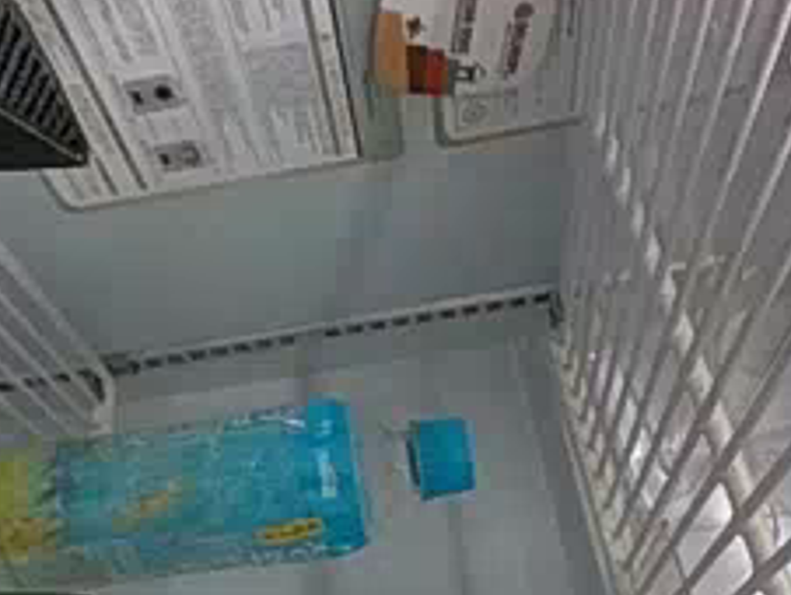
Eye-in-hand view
the blue cap width estimate ... 23 mm.
